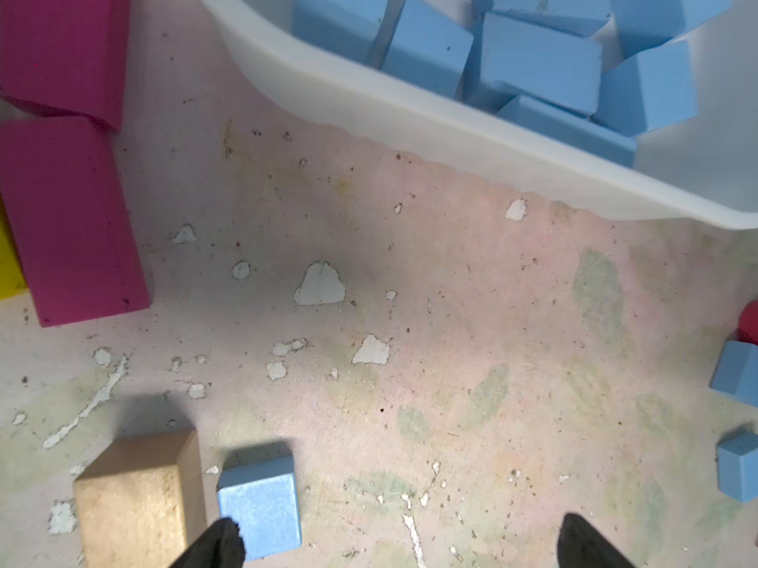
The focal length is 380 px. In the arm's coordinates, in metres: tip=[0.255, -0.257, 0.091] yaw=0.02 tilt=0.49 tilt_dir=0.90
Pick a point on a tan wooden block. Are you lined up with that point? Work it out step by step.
Tan wooden block: at (138, 511)
Going straight down, the gripper lands at: (341, 411)
Error right in the image ≈ -0.071 m
Error up in the image ≈ -0.014 m
Image right, in the arm's axes = (cos(yaw), sin(yaw)) = (cos(0.02), sin(0.02)) = (1.000, 0.020)
Image up, in the arm's axes = (-sin(yaw), cos(yaw)) = (-0.020, 1.000)
Move = error right * image right + error up * image up = -0.071 * (1.000, 0.020) + (-0.014) * (-0.020, 1.000) = (-0.071, -0.015) m
Target = tip + move = (0.255, -0.257) + (-0.071, -0.015) = (0.184, -0.272) m
Distance to move = sqrt((-0.071)^2 + (-0.015)^2) = 0.073 m
Lined up (within 0.02 m)? 0.073 >= 0.02, so no
